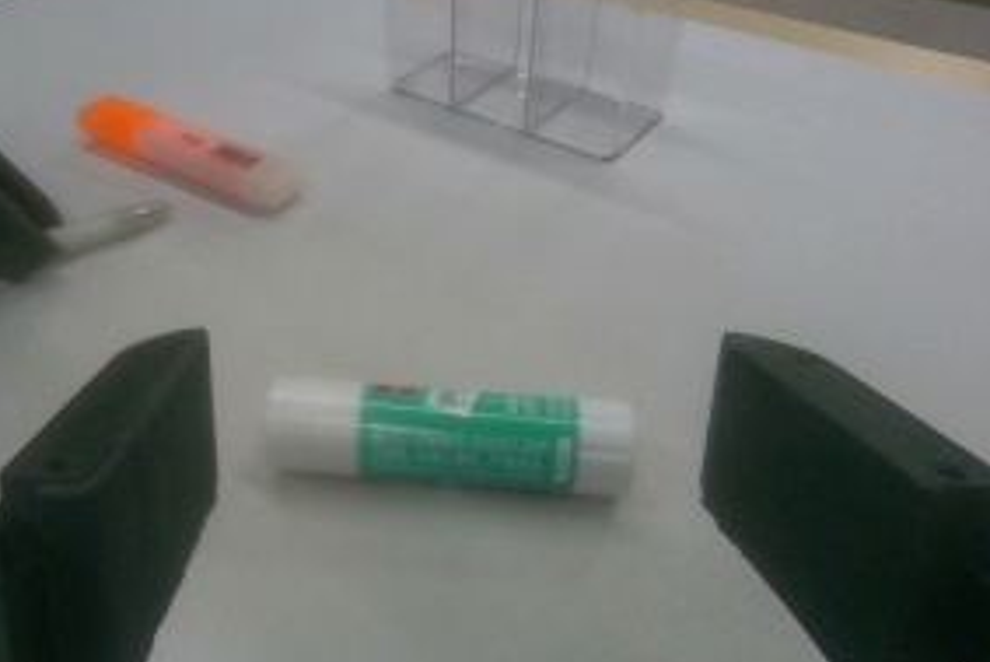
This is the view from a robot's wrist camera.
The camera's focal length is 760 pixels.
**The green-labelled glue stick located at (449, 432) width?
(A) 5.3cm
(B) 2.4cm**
B

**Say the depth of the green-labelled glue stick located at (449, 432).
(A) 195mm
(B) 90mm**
A

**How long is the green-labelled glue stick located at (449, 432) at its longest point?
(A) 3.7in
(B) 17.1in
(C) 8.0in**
A

